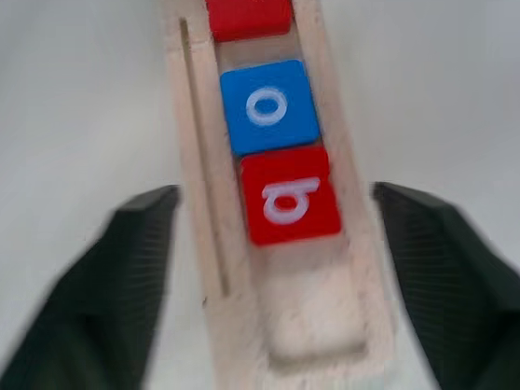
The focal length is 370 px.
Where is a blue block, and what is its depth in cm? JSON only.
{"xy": [267, 98], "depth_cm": 12.6}
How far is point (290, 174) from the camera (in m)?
0.12
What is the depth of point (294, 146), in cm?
12.3
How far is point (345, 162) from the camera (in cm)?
12.5
